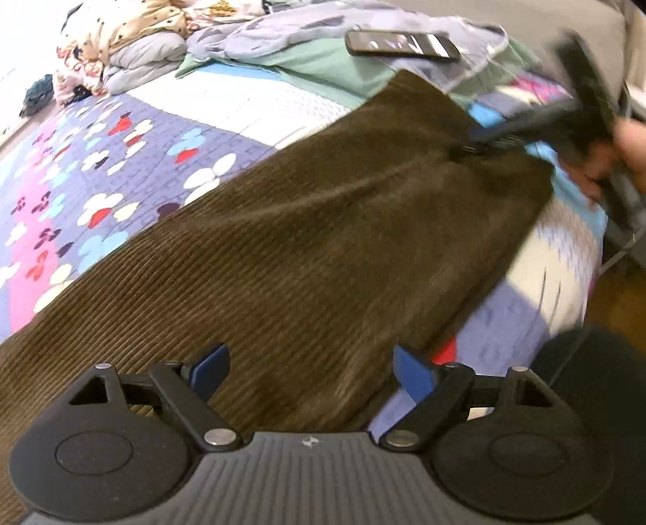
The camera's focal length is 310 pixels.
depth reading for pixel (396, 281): 0.211 metres.
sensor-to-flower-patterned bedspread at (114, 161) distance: 0.413 metres.
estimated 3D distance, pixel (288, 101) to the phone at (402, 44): 0.194 metres.
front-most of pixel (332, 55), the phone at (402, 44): The phone at (402, 44).
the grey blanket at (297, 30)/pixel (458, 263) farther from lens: The grey blanket at (297, 30).
